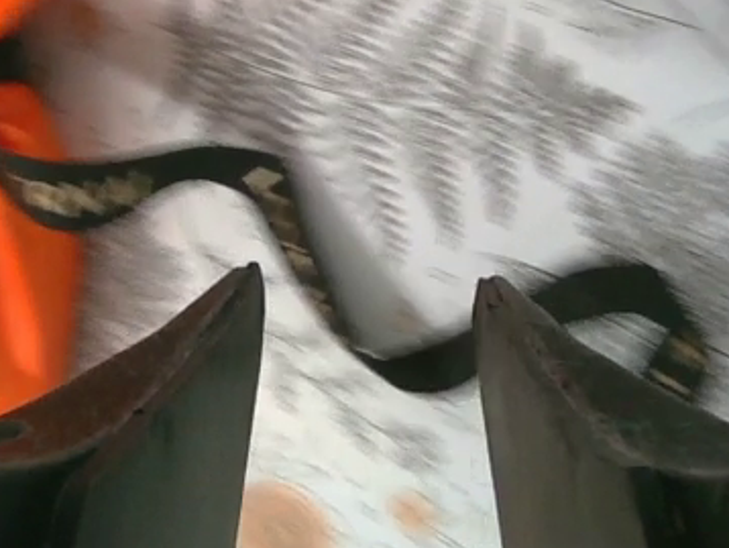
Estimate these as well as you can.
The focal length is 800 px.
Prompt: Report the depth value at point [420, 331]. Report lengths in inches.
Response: About 10.5 in

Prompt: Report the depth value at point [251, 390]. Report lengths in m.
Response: About 0.139 m

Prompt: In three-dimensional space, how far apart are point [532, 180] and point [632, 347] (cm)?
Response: About 5.9 cm

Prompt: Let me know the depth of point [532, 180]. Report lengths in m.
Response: About 0.244 m

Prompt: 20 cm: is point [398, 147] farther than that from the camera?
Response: Yes

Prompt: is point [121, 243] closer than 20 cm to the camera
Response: No

